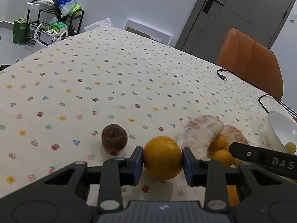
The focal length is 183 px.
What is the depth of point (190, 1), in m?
1.438
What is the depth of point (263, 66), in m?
0.754
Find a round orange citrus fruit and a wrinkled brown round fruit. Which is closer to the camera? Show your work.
Round orange citrus fruit: pixel (162, 157), depth ≈ 13.1 cm
Wrinkled brown round fruit: pixel (114, 138), depth ≈ 15.6 cm
Depths: 13.1 < 15.6
Closer: round orange citrus fruit
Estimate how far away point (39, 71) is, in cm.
20.7
